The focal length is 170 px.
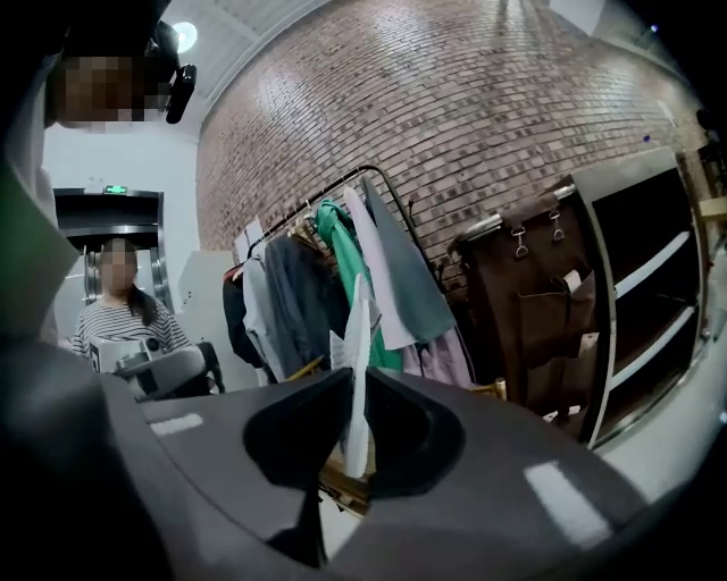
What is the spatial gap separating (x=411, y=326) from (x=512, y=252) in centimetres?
30.2

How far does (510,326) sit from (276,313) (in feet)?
2.406

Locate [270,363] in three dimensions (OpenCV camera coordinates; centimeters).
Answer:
(-36.8, 31.5, 58.8)

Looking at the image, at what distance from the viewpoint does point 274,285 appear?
61.2cm

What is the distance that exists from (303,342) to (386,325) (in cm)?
36.3

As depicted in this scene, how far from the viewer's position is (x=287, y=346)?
0.592 metres

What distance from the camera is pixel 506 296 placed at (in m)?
0.345

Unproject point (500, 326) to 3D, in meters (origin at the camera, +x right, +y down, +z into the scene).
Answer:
(0.333, 0.106, 0.354)

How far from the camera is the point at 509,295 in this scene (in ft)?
1.114

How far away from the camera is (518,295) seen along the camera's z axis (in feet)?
1.071

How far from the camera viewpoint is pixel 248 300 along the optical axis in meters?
0.624

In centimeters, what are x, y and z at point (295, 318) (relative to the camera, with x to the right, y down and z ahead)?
(-26.2, 13.3, 61.8)

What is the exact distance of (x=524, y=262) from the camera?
1.024ft

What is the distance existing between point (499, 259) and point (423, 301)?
212 millimetres

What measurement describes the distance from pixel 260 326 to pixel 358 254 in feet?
1.548

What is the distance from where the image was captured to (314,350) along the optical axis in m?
0.629

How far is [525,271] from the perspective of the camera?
0.314m

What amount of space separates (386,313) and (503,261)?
31.4 centimetres
